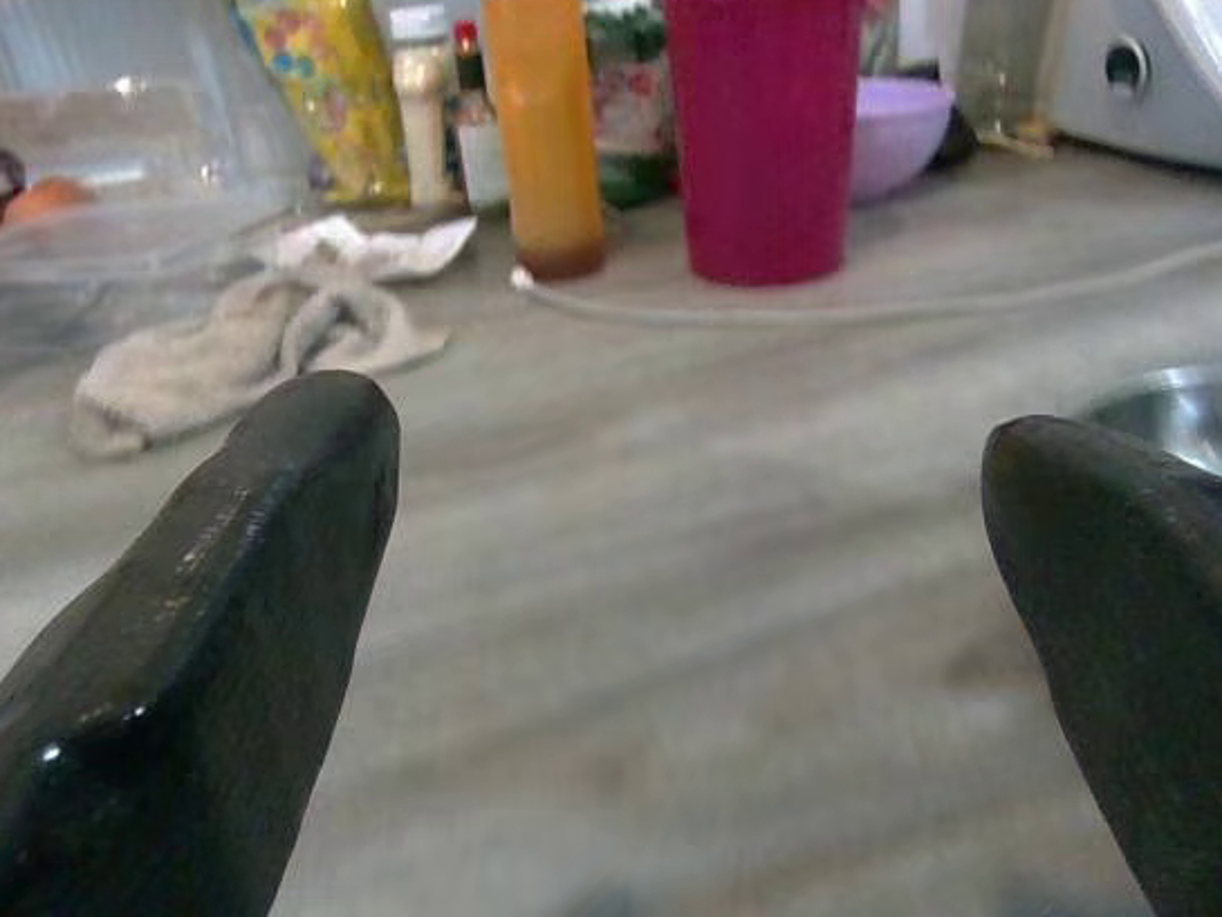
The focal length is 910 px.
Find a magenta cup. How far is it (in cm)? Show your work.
Pixel: (765, 108)
Endpoints: (677, 116), (854, 109)
Apparent span = √((854 - 677)² + (116 - 109)²) = 177 px
True span ≈ 8.4 cm
Depth = focal length · true span / apparent span = 910 · 8.4 / 177 = 43.2 cm
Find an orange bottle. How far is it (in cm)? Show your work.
Pixel: (545, 122)
Endpoints: (494, 102), (590, 93)
Apparent span = √((590 - 494)² + (102 - 93)²) = 96 px
True span ≈ 4.8 cm
Depth = focal length · true span / apparent span = 910 · 4.8 / 96 = 45.5 cm
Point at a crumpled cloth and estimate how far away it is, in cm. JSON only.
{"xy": [243, 346], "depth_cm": 38.5}
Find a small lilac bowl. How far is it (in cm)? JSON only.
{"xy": [898, 131], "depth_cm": 52.9}
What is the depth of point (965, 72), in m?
0.696
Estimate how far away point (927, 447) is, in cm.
30.7
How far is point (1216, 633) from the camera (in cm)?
6.4
